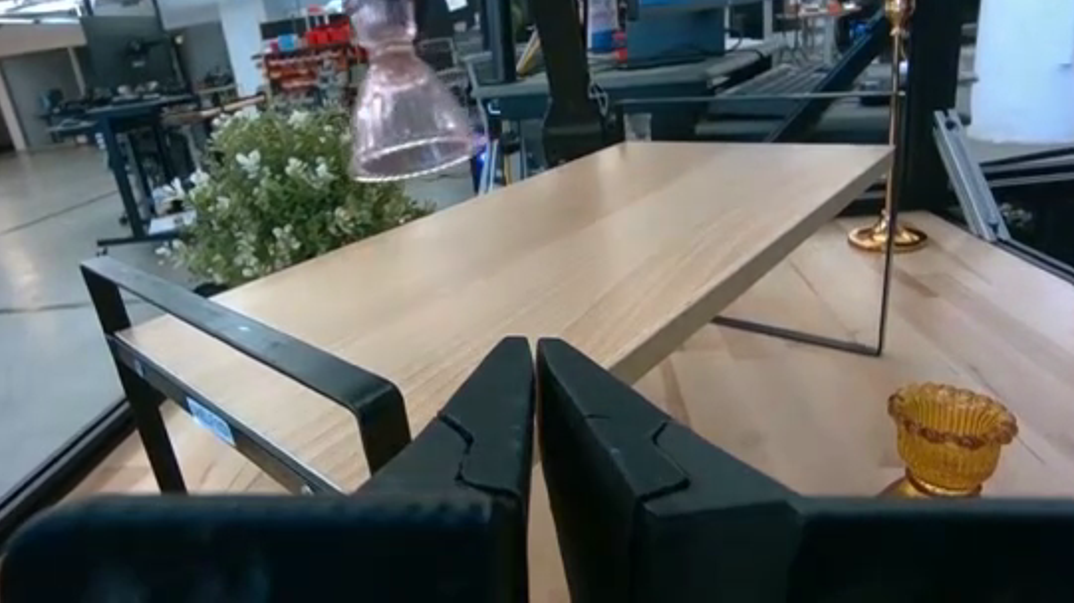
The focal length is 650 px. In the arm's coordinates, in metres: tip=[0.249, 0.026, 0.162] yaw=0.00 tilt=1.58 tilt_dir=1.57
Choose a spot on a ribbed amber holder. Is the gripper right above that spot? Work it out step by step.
Ribbed amber holder: pixel (955, 425)
Spot straight below the gripper: (563, 598)
Error right in the image ≈ 0.159 m
Error up in the image ≈ 0.109 m
Image right, in the arm's axes = (cos(yaw), sin(yaw)) = (cos(0.00), sin(0.00)) = (1.000, 0.000)
Image up, in the arm's axes = (-sin(yaw), cos(yaw)) = (0.000, 1.000)
Move = error right × image right + error up × image up = 0.159 × (1.000, 0.000) + 0.109 × (0.000, 1.000) = (0.159, 0.109) m
New position = tip + move = (0.249, 0.026) + (0.159, 0.109) = (0.408, 0.135) m
Distance to move = √(0.159² + 0.109²) = 0.193 m
Lined up (within 0.02 m)? 0.193 ≥ 0.02, so no
